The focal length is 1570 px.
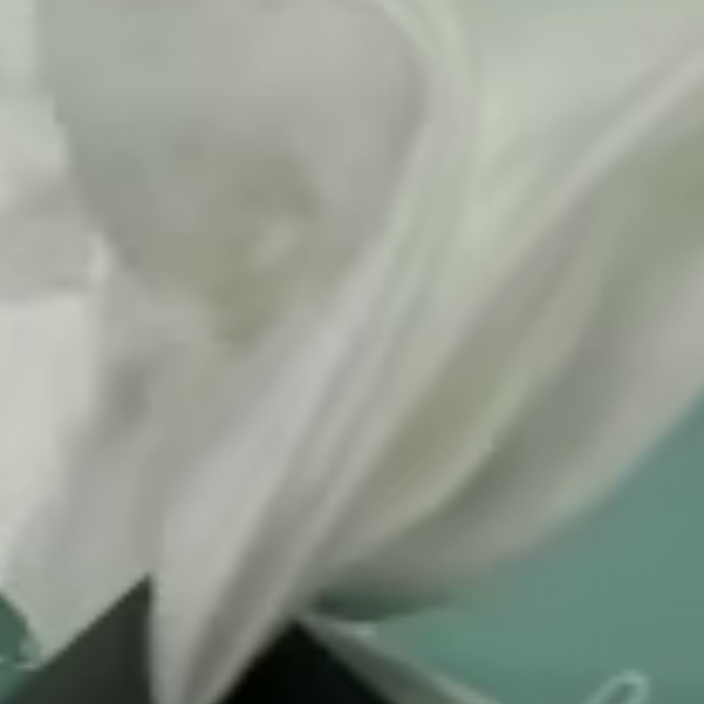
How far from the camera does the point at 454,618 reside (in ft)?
1.304

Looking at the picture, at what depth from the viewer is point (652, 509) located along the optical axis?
379 millimetres

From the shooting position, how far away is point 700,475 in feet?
1.228

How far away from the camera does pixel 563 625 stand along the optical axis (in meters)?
0.386

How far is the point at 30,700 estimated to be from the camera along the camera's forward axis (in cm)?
14.8

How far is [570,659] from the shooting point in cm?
38.5

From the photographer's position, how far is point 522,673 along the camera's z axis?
15.31 inches

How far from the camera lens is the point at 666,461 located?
0.378 m
